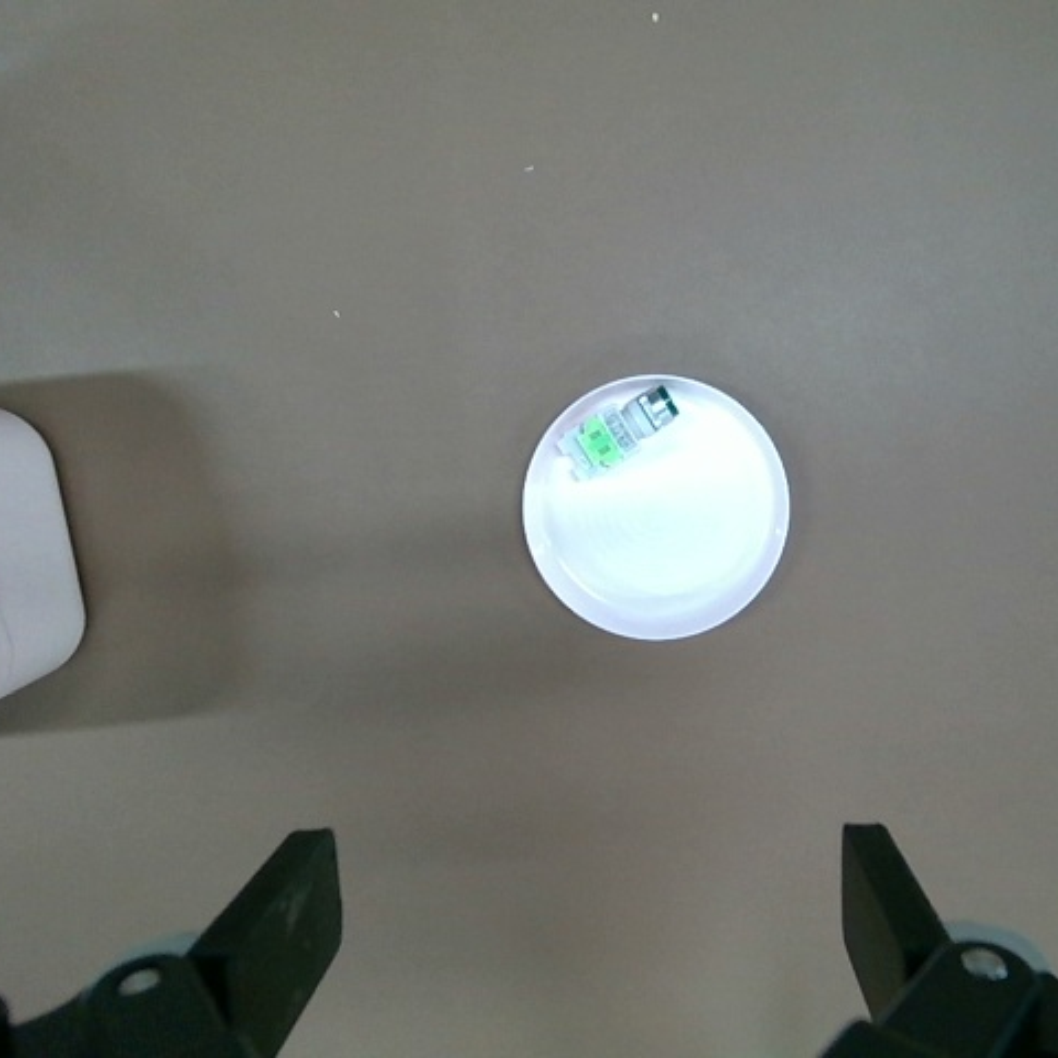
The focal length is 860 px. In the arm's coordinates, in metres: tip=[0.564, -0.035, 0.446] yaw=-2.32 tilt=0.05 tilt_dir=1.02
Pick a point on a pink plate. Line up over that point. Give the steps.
Pink plate: pixel (675, 563)
Where the gripper would land: (658, 536)
Offset right in the image: about 0.012 m
Offset up in the image: about -0.019 m
Image right, in the arm's axes = (cos(yaw), sin(yaw)) = (cos(-2.32), sin(-2.32)) = (-0.681, -0.732)
Image up, in the arm's axes = (-sin(yaw), cos(yaw)) = (0.732, -0.681)
Move = offset right * image right + offset up * image up = 0.012 * (-0.681, -0.732) + (-0.019) * (0.732, -0.681) = (-0.022, 0.004) m
Target = tip + move = (0.564, -0.035) + (-0.022, 0.004) = (0.542, -0.031) m
Distance to move = sqrt((-0.022)^2 + 0.004^2) = 0.022 m
Lined up before moving (within 0.02 m)? 0.022 >= 0.02, so no
